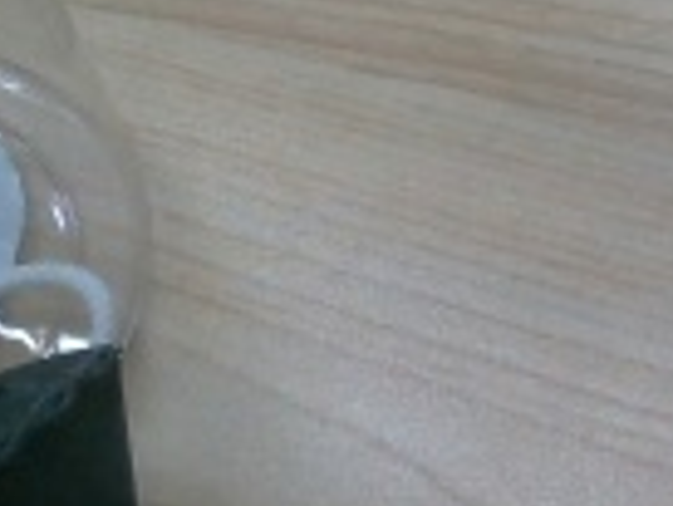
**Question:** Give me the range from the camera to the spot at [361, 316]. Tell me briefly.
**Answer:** Its depth is about 11.5 centimeters.

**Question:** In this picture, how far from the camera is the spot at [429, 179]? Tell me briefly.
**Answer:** It's 12.3 centimeters away.

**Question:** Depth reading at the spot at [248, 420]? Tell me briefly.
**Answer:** 11.1 centimeters, roughly.

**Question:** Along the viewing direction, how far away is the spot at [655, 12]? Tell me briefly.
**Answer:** I'd say 13.1 centimeters.

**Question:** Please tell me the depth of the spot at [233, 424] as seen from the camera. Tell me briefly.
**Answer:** Roughly 11.1 centimeters from the viewpoint.

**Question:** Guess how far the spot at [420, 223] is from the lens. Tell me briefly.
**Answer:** 12.0 centimeters, roughly.

